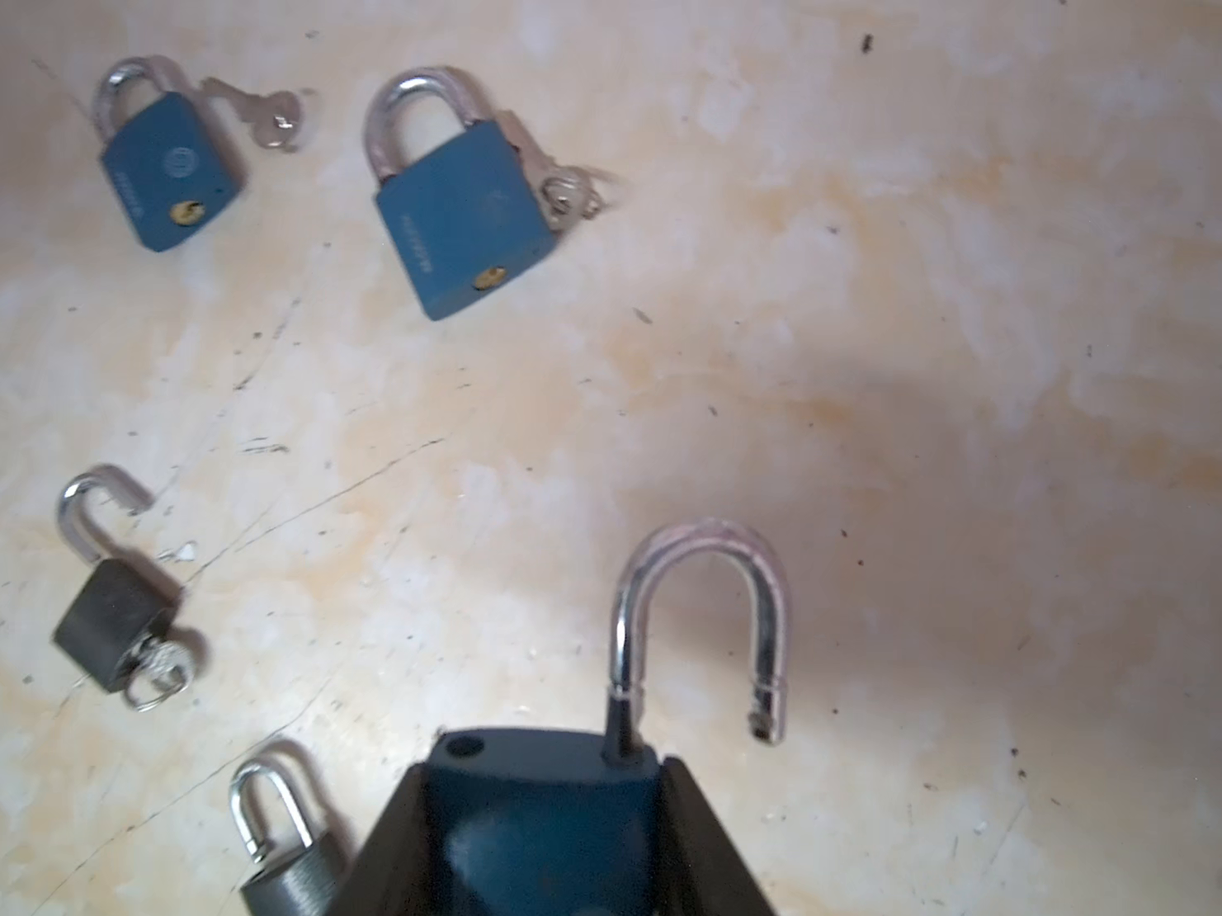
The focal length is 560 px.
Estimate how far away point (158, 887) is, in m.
0.189
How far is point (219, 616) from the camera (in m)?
0.189
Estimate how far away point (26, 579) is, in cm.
20.3
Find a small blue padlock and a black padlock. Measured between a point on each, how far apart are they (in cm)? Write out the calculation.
Small blue padlock: at (460, 211), depth ≈ 16.2 cm
Black padlock: at (113, 627), depth ≈ 18.1 cm
Difference across the image ≈ 16.6 cm
Depth difference = 18.1 − 16.2 = 1.9 cm
Distance = √(difference across the image² + depth difference²) = √(16.6² + 1.9²) = 16.7 cm
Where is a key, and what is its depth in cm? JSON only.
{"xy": [272, 111], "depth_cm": 19.2}
